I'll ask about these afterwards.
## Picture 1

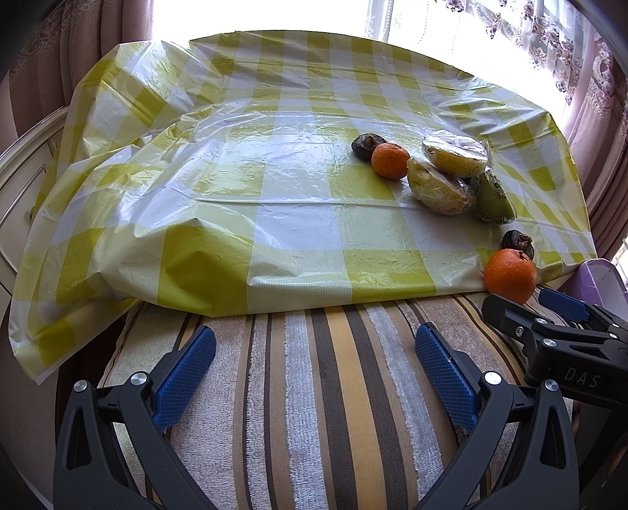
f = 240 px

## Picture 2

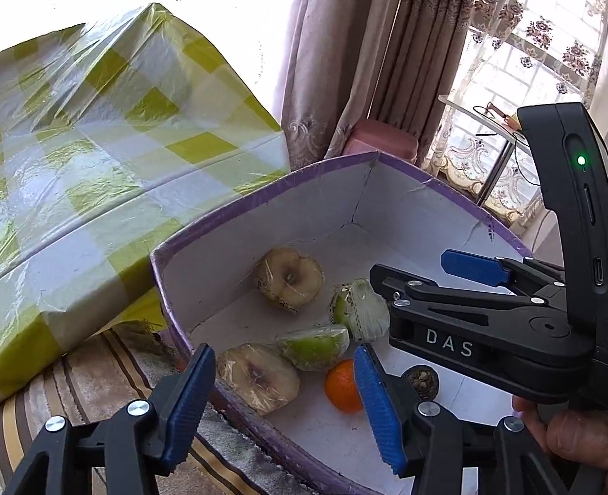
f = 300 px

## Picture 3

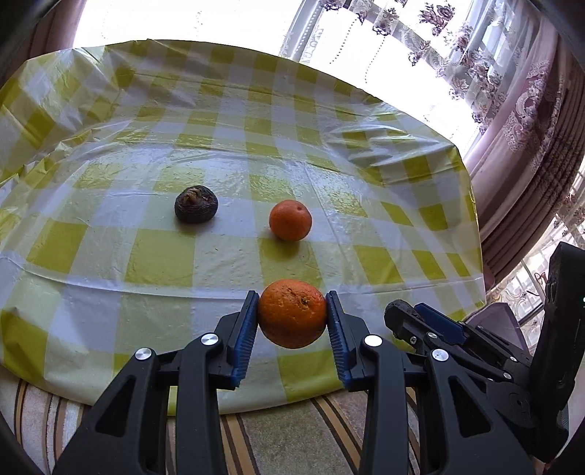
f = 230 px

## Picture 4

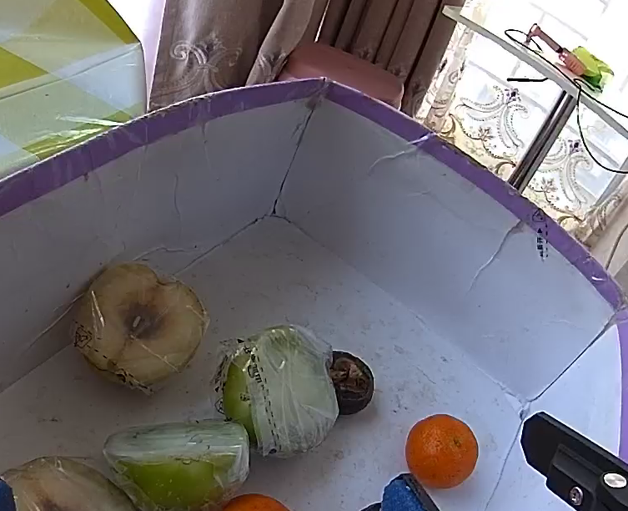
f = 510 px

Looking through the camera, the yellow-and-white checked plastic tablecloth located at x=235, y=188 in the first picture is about 188mm away.
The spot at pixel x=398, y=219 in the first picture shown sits 183mm from the camera.
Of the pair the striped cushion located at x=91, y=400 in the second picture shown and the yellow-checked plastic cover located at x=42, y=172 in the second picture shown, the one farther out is the yellow-checked plastic cover.
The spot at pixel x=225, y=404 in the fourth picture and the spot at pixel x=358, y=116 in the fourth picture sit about 202mm from each other.
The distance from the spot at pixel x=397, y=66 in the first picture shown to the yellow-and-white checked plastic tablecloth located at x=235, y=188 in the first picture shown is 597mm.
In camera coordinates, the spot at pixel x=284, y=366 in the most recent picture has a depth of 236mm.
